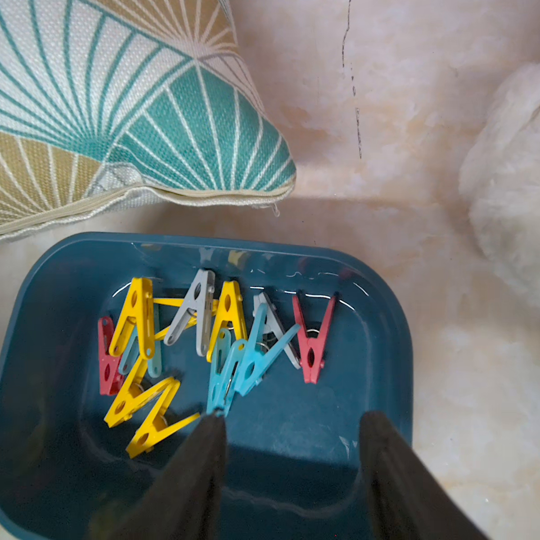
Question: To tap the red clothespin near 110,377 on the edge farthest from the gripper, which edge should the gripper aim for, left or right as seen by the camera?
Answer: left

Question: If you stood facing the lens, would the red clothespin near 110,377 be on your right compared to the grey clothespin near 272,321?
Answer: yes

